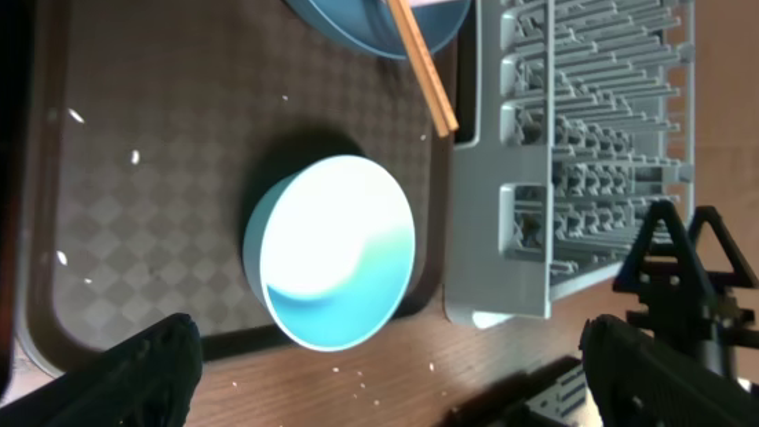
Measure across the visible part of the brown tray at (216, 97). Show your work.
Physical size ≈ 29.7 cm
Edges: (29, 148), (446, 161)
Size in the image = √((446 - 29)² + (161 - 148)²) = 417 px
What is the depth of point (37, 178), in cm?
20.2
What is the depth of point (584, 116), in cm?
54.5
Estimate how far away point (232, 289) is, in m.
0.275
